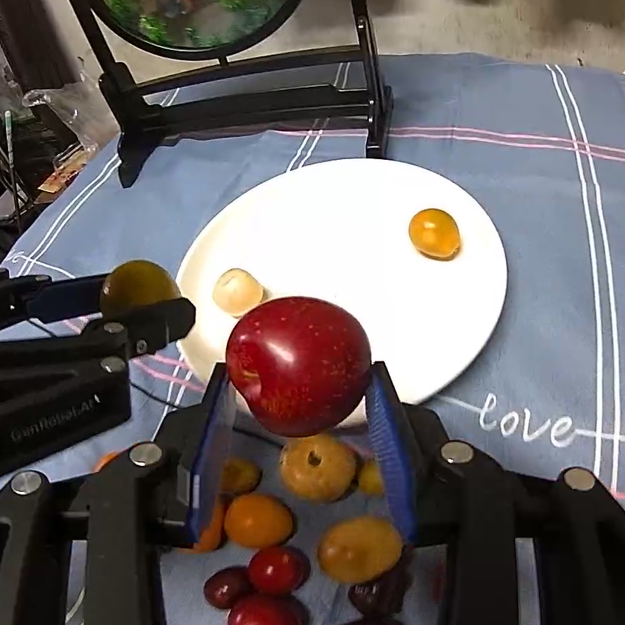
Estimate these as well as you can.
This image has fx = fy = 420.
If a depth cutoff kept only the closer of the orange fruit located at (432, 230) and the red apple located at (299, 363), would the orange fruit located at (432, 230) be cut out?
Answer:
yes
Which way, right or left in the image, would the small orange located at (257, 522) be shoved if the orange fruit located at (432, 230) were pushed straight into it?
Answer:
left
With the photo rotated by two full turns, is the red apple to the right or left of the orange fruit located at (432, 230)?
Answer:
left
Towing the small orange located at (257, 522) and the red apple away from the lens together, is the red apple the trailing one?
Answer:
yes
